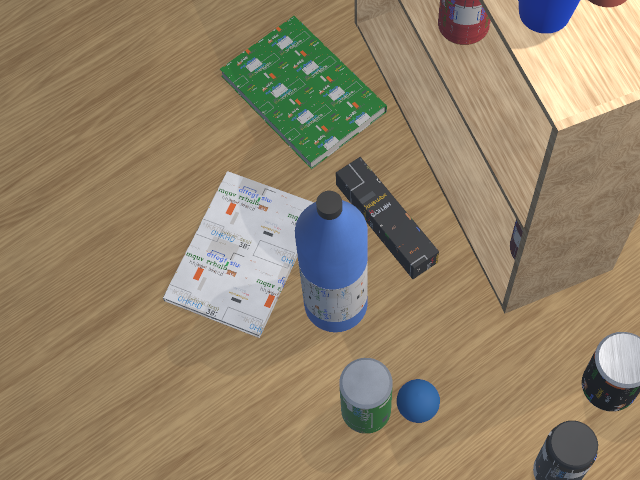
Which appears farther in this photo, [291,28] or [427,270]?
[291,28]

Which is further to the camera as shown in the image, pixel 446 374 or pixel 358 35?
pixel 358 35

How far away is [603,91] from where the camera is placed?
1.18 meters

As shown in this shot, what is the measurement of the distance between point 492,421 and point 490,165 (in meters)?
0.35

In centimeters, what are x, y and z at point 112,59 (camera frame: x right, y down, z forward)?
(-31.9, -27.8, 181.3)

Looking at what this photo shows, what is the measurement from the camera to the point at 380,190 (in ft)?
5.43

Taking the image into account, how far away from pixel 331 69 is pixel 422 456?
59.6cm

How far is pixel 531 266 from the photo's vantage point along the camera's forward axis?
1.49 metres

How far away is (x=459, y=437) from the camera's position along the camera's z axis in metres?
1.55

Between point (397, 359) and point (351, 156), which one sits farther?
point (351, 156)

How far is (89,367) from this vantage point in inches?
63.20

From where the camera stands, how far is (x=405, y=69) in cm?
177.4

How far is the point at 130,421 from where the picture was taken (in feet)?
5.16

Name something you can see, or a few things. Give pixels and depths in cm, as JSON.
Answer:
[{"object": "can", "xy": [613, 372], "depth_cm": 146.1}, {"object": "box", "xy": [387, 218], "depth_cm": 163.7}]

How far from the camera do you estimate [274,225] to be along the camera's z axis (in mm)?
1670

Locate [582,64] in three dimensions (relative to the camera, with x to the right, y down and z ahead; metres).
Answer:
(0.266, -0.178, 1.193)

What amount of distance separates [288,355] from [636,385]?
0.46 m

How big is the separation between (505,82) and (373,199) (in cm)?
27.5
